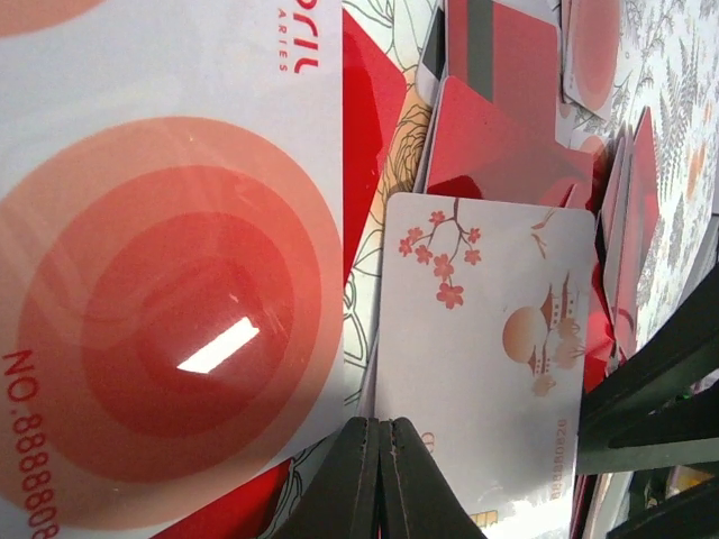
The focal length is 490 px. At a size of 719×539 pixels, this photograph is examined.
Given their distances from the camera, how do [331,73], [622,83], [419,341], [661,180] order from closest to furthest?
[331,73] < [419,341] < [622,83] < [661,180]

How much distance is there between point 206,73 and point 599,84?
0.529ft

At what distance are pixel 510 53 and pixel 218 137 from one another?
0.288 feet

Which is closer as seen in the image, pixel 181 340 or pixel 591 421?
pixel 181 340

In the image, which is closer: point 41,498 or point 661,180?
point 41,498

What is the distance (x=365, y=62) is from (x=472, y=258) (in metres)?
0.045

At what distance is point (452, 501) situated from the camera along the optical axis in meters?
0.062

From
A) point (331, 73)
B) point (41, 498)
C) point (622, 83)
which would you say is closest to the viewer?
point (41, 498)

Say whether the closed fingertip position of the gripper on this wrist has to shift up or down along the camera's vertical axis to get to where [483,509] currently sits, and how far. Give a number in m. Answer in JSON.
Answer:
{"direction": "down", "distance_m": 0.020}

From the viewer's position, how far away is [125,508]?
0.061 metres

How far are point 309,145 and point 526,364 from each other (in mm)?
71

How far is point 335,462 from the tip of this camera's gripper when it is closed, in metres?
0.024

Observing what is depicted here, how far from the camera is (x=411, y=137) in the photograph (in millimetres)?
95

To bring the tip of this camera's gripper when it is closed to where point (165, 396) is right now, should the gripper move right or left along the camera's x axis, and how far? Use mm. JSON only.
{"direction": "left", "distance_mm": 29}

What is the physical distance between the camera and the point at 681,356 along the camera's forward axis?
0.111 m

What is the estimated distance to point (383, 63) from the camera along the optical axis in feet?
0.281

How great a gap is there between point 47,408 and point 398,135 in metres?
0.070

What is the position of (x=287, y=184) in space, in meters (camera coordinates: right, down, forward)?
(-0.011, -0.013, 0.073)

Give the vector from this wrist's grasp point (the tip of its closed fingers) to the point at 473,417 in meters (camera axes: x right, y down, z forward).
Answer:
(0.021, -0.002, 0.011)

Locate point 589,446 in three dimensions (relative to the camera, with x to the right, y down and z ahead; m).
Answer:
(0.059, 0.045, 0.122)

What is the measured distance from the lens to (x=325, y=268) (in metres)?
0.081

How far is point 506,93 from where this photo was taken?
0.120m

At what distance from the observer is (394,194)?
9.2 cm

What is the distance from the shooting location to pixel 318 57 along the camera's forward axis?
0.243ft

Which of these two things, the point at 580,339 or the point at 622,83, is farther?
the point at 622,83

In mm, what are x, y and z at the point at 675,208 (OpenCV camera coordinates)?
(225, -44, 338)

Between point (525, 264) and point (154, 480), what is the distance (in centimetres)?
8.4
